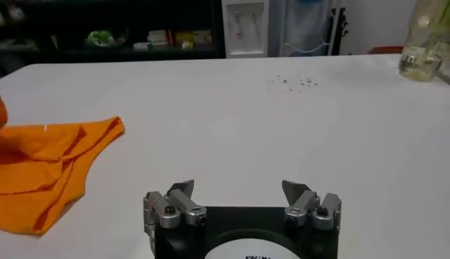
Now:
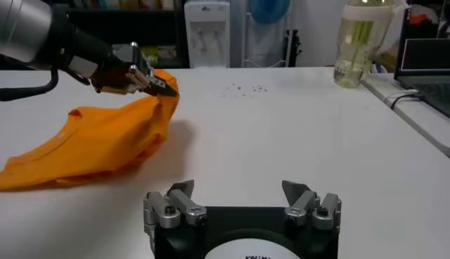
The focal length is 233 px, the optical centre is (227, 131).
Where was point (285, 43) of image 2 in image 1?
[330, 24]
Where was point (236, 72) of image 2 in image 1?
[280, 63]
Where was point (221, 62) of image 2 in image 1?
[258, 47]
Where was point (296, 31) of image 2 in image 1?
[343, 9]
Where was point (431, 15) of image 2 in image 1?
out of view
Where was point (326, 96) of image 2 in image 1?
[390, 92]
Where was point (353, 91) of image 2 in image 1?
[425, 85]
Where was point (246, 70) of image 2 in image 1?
[291, 59]
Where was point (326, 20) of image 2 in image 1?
out of view
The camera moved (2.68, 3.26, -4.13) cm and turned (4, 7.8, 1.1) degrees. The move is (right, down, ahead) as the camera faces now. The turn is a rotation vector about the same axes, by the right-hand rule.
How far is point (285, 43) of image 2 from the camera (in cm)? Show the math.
Same point in image 1: (330, 24)
Lens distortion: small
With the camera's turn undone = (330, 24) rotated by (-4, -7.8, -1.1) degrees = (290, 46)
Disparity in x = 290 - 285 = 5 px, too small to triangulate
Depth ≈ 190.1 cm
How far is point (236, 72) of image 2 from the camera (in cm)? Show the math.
Same point in image 1: (280, 63)
Lens distortion: small
With the camera's turn undone = (280, 63) rotated by (-4, -7.8, -1.1) degrees = (246, 81)
Disparity in x = 246 - 236 = 10 px
Pixels from centre = 246 - 227 = 19 px
Depth = (focal length * move right - pixels from centre * move ahead) / disparity = (233 * 2.68 - 19 * (-4.13)) / 10 = (624.44 - (-78.47)) / 10 = 702.91 / 10 = 70.3 cm
